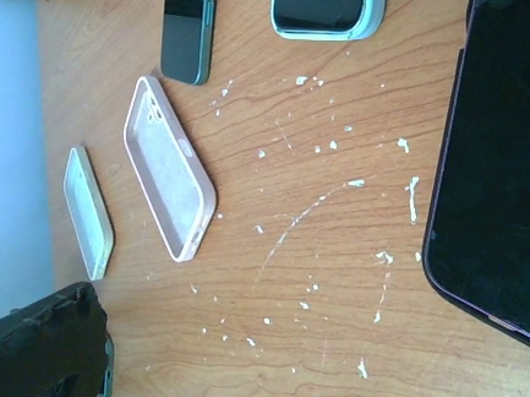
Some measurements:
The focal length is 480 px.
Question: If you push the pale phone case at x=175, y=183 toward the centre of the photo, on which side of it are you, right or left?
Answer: Left

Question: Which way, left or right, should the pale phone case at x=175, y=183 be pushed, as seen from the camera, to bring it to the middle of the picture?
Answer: Right

